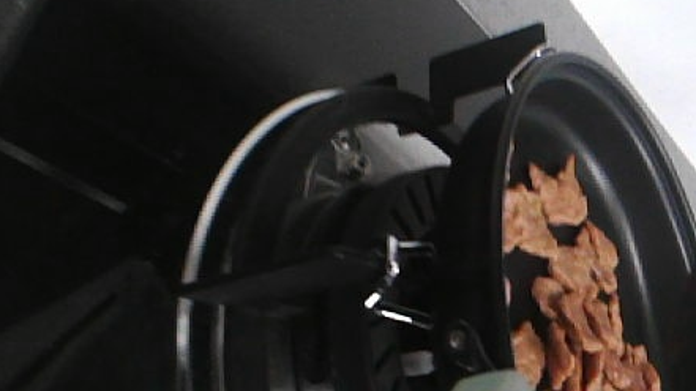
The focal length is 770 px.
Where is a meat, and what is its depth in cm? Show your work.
Position in the image: (529, 352)
Edges: (523, 324), (535, 387)
Span in the image = √((535 - 523)² + (387 - 324)²) = 64 px
Actual span ≈ 1.7 cm
Depth = focal length × actual span / span in the image = 770 × 1.7 / 64 = 20.5 cm
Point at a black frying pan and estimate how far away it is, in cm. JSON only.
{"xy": [567, 107], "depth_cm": 26.0}
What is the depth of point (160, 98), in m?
0.21
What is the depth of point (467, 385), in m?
0.11
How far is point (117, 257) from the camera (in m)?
0.19
